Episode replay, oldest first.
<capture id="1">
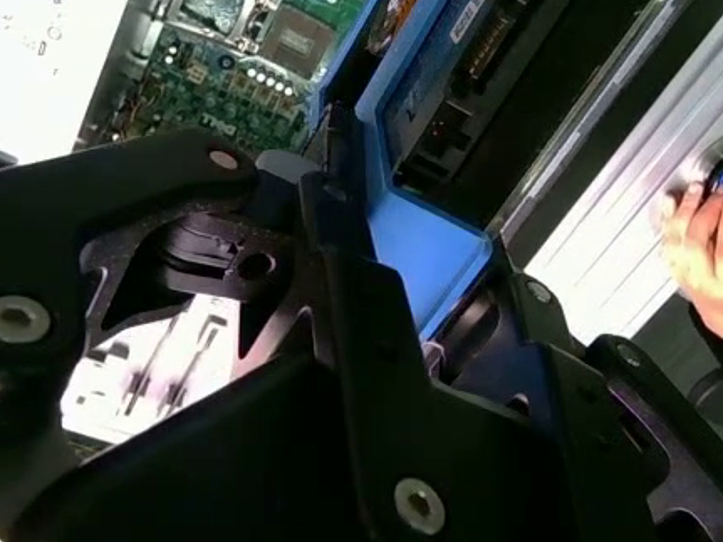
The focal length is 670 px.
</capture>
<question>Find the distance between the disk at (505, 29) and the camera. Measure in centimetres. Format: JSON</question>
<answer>{"answer_cm": 12.1}</answer>
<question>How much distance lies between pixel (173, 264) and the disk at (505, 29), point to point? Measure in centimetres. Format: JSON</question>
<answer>{"answer_cm": 7.3}</answer>
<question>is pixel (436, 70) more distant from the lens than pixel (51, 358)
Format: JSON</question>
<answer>{"answer": true}</answer>
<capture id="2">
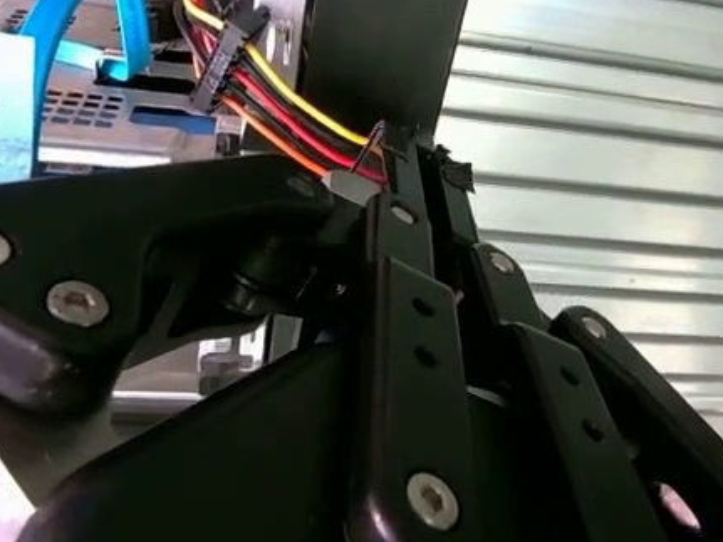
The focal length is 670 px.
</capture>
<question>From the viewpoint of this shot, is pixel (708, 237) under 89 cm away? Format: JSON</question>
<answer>{"answer": true}</answer>
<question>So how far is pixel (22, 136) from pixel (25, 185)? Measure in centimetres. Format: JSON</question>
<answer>{"answer_cm": 5.3}</answer>
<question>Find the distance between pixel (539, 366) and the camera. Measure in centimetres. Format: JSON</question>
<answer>{"answer_cm": 9.5}</answer>
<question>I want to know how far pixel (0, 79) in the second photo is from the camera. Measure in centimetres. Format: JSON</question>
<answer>{"answer_cm": 12.3}</answer>
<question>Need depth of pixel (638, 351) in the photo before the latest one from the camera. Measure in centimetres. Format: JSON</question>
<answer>{"answer_cm": 12.6}</answer>
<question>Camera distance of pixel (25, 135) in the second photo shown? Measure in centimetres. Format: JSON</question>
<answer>{"answer_cm": 12.7}</answer>
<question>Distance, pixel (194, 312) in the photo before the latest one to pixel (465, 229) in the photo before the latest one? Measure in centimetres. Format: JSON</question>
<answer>{"answer_cm": 50.3}</answer>
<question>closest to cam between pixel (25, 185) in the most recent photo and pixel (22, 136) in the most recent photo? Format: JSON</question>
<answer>{"answer": "pixel (25, 185) in the most recent photo"}</answer>
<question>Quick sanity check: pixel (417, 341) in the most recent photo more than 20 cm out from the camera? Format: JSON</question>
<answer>{"answer": false}</answer>
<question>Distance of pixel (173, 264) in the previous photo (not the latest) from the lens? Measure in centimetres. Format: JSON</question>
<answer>{"answer_cm": 10.3}</answer>
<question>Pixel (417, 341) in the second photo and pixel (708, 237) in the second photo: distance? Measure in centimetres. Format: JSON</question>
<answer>{"answer_cm": 41.9}</answer>
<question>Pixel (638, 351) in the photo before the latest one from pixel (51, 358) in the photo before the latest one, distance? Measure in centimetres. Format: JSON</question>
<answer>{"answer_cm": 10.3}</answer>
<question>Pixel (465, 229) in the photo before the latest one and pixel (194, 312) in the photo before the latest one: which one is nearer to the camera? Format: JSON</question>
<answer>{"answer": "pixel (465, 229) in the photo before the latest one"}</answer>
